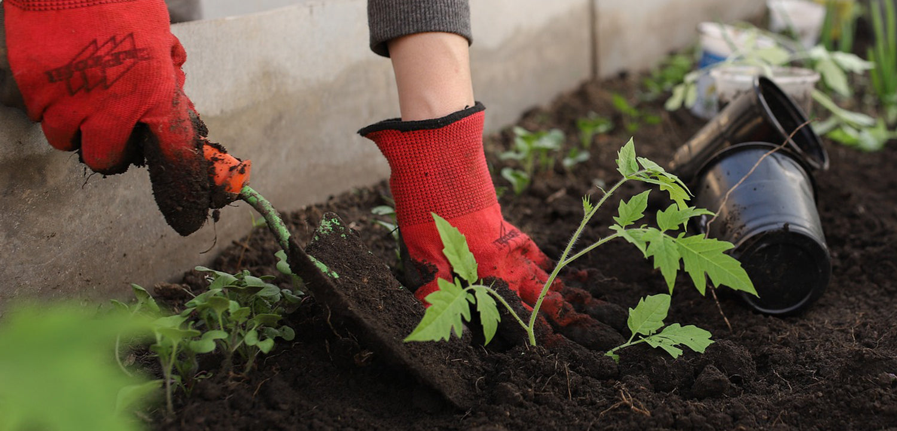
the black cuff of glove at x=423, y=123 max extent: 0.091 meters
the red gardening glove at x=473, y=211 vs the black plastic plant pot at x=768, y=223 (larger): The red gardening glove
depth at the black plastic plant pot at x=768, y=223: 0.824 meters
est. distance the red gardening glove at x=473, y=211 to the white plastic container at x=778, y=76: 0.547 meters
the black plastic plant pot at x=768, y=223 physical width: 0.082 meters
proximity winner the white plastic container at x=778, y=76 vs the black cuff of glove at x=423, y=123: The black cuff of glove
